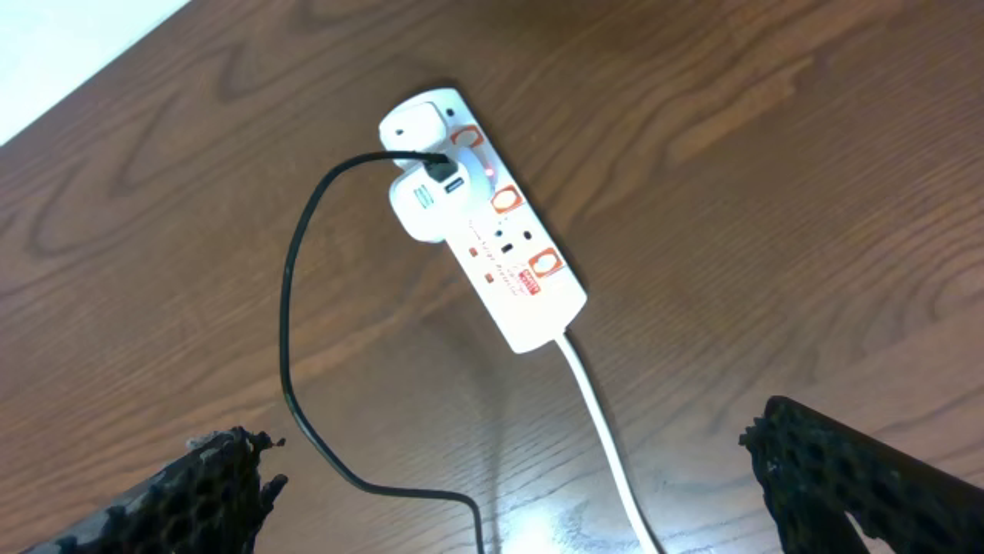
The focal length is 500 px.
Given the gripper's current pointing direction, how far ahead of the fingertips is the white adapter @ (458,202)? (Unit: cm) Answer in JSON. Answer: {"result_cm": 25.2}
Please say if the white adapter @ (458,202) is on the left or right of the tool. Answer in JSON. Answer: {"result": "left"}
